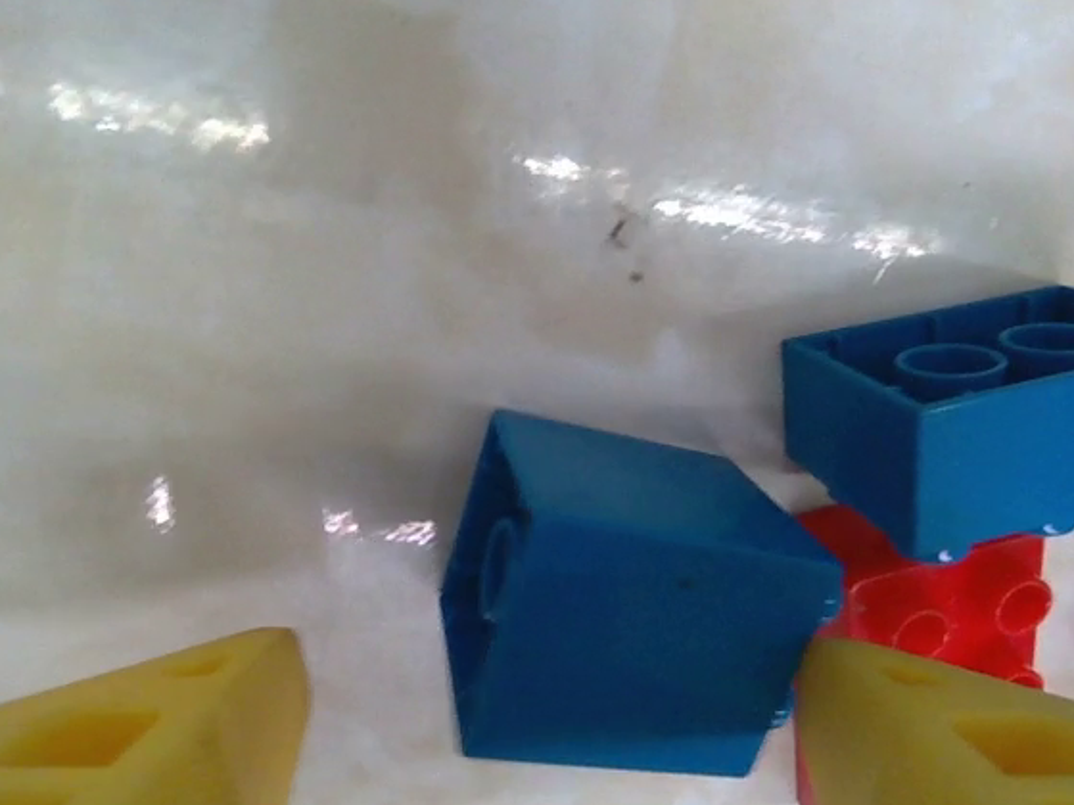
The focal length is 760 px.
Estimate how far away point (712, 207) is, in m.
0.10
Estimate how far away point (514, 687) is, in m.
0.09
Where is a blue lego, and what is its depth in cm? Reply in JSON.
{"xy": [633, 604], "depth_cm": 8.4}
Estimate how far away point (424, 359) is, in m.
0.10
